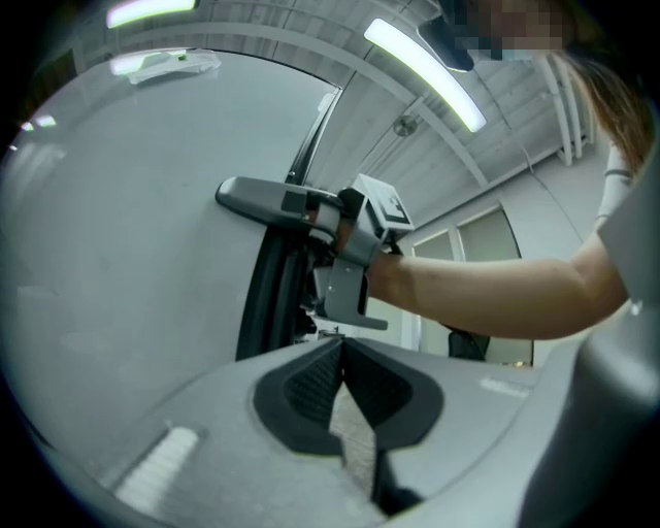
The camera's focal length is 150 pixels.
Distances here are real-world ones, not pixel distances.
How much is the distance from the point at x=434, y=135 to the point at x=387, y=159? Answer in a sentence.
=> It's about 55 cm.
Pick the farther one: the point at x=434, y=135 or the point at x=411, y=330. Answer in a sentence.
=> The point at x=411, y=330 is deeper.
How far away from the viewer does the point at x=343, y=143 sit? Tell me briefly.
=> About 136 cm from the camera.
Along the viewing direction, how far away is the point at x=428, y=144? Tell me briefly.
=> Roughly 121 cm from the viewpoint.
